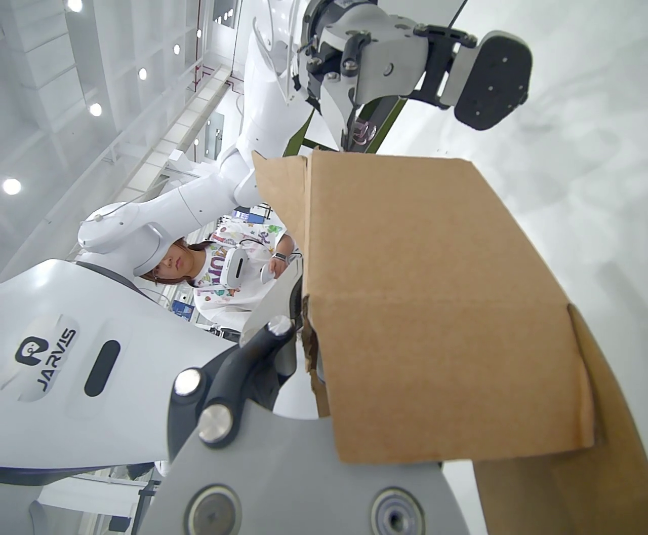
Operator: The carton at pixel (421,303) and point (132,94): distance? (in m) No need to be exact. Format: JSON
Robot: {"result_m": 6.4}
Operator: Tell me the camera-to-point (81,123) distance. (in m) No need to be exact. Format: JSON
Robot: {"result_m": 3.7}
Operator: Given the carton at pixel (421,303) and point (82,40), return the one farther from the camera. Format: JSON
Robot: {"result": "point (82,40)"}
